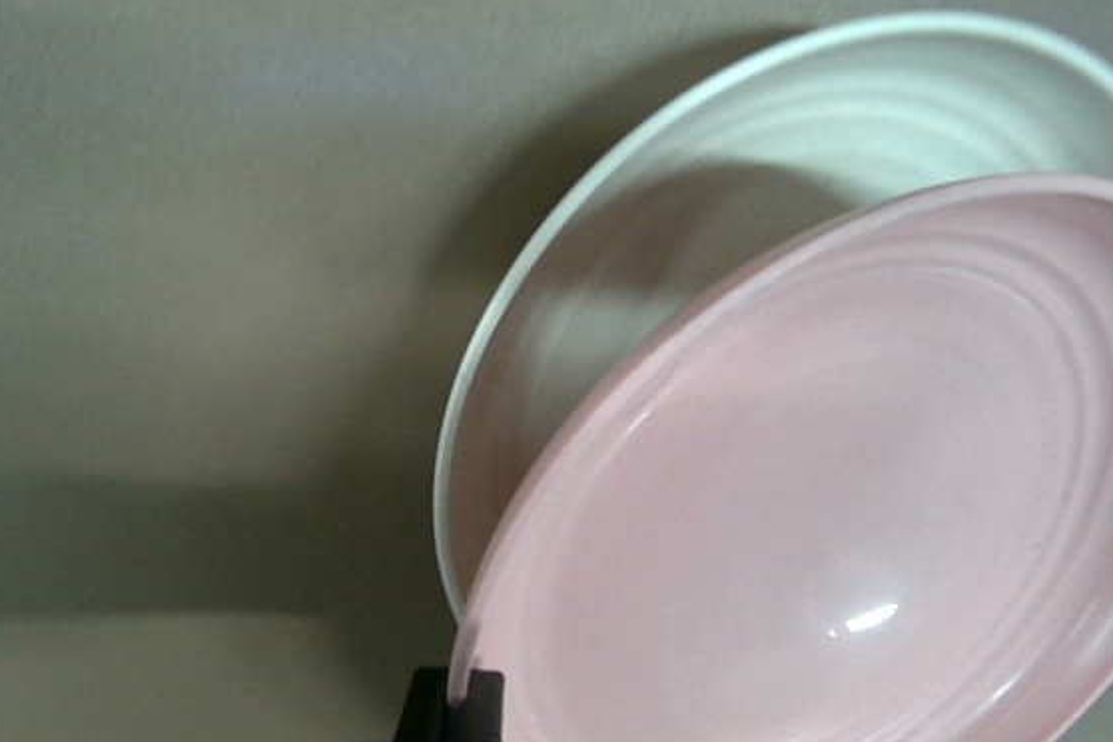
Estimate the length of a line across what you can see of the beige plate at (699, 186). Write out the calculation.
True span ~ 15.9 cm
Edges: (439, 439), (1060, 40)
Span in pixels = sqrt((1060 - 439)**2 + (439 - 40)**2) = 738 px
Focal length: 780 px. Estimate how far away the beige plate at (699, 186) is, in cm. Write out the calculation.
Depth = focal length * true span / span in pixels = 780 * 15.9 / 738 = 16.8 cm
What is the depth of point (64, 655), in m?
0.20
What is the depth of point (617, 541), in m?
0.17
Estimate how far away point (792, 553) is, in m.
0.18
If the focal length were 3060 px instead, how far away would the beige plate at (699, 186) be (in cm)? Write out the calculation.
Depth = focal length * true span / span in pixels = 3060 * 15.9 / 738 = 65.9 cm
